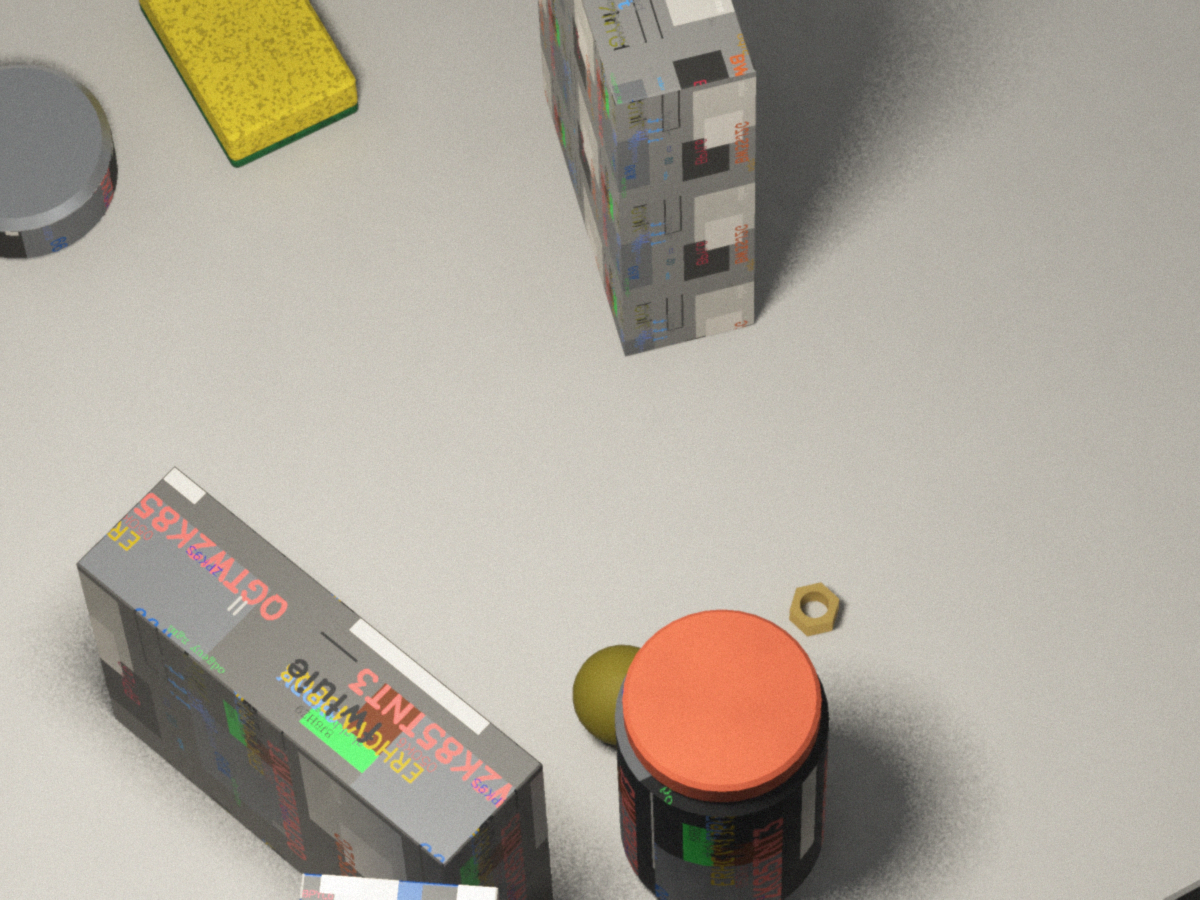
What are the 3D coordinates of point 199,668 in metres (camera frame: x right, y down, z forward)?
(-0.160, 0.087, 2.188)

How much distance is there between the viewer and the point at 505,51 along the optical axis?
98.01 inches

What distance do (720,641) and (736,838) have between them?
0.266 feet

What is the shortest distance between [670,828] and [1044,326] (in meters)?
0.335

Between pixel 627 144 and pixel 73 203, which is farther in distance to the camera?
pixel 73 203

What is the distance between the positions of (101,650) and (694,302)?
0.310 meters

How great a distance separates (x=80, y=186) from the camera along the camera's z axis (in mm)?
2423

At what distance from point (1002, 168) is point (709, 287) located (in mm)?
163

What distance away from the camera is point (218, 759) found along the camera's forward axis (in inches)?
89.44

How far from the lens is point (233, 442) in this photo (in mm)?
2404

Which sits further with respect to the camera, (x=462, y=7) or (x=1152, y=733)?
(x=462, y=7)

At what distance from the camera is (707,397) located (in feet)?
7.904

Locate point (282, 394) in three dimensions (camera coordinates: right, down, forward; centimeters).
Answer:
(-14.0, -2.4, 241.4)

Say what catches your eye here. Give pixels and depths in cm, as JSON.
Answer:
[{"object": "box", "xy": [659, 158], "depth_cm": 226.7}, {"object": "nut", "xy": [814, 595], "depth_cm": 235.9}]

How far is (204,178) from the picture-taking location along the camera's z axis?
2464mm

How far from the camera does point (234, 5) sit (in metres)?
2.471

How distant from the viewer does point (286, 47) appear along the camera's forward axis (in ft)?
8.073
